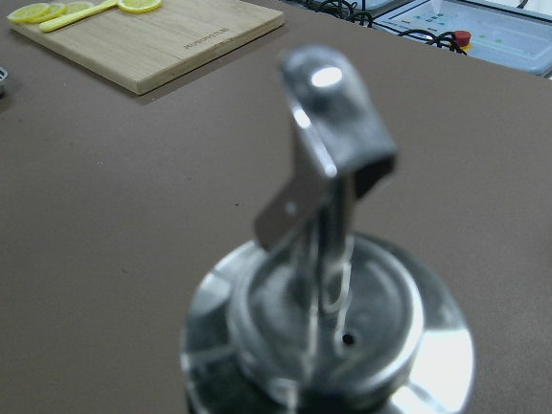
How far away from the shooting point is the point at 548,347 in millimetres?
246

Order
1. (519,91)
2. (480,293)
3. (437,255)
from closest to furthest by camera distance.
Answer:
(480,293) → (437,255) → (519,91)

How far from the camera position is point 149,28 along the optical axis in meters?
0.570

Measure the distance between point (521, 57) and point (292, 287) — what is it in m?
0.658

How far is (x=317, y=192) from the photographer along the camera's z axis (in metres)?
0.110

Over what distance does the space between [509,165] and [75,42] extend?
509 mm

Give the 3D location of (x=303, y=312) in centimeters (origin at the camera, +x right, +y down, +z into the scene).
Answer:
(0.9, 3.4, 14.3)

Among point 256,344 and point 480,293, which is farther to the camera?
point 480,293

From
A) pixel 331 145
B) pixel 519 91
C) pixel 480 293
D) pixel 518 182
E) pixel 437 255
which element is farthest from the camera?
pixel 519 91

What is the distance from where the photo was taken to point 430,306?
16.5cm

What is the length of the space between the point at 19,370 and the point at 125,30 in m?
0.454

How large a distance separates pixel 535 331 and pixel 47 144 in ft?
1.380

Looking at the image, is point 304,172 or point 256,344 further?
point 256,344

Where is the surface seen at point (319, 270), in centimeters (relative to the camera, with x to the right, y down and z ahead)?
(1.3, 1.9, 13.0)

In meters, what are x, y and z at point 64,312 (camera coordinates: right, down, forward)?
(-0.133, 0.067, 0.279)

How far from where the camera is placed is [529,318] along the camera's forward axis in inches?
10.23

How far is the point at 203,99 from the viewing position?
0.465 metres

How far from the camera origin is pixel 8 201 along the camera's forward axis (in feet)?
1.179

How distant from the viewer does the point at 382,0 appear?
833mm

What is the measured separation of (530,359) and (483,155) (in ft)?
0.608

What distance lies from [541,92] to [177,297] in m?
0.402

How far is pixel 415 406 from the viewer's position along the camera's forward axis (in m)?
0.134

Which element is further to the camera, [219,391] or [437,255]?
[437,255]
